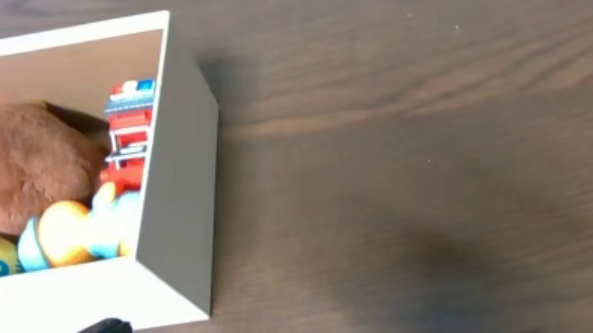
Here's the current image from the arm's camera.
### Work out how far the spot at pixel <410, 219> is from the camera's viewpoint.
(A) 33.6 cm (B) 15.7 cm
A

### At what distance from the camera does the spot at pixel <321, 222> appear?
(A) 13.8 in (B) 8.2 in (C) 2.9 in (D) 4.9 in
A

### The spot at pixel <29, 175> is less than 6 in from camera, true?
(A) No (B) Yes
A

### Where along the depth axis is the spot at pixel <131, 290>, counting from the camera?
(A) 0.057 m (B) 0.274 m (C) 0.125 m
B

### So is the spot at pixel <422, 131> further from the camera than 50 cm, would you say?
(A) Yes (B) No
B

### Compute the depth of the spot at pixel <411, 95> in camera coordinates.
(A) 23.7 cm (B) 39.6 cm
B

